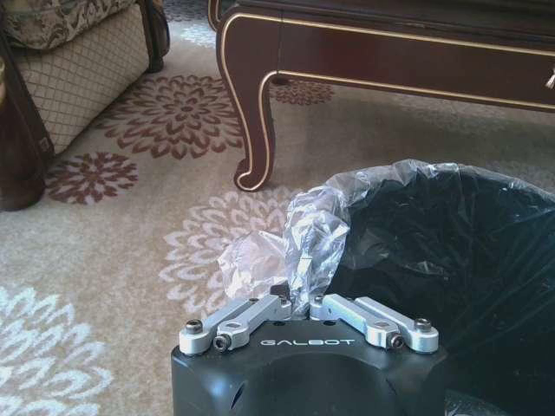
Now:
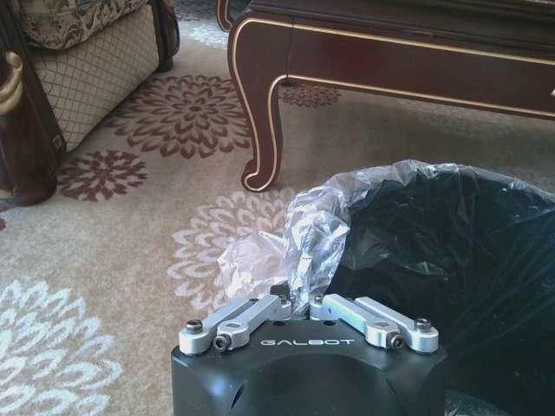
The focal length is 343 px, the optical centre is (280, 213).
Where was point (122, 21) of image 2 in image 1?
[110, 20]
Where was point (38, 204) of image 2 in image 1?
[25, 208]
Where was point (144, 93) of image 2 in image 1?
[134, 94]
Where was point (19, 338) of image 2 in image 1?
[5, 347]
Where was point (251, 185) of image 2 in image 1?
[243, 185]
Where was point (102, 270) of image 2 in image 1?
[92, 275]
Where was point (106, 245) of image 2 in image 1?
[96, 249]
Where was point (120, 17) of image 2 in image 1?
[108, 17]
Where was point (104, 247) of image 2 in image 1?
[94, 251]
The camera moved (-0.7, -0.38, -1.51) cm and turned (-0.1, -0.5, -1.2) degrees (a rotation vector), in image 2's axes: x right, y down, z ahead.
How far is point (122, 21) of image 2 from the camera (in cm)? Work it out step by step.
Same point in image 1: (110, 20)
Lens distortion: small
Corrected for the turn = (110, 20) rotated by (0.1, 0.5, 1.2) degrees = (118, 17)
Shift in x = 118 − 122 = -4 px, too small to triangulate
Depth by eye ≈ 100.3 cm
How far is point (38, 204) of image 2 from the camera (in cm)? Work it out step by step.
Same point in image 1: (25, 208)
Lens distortion: small
Corrected for the turn = (25, 208) rotated by (0.1, 0.5, 1.2) degrees = (30, 202)
Shift in x = 30 − 38 = -8 px, too small to triangulate
Depth by eye ≈ 79.6 cm
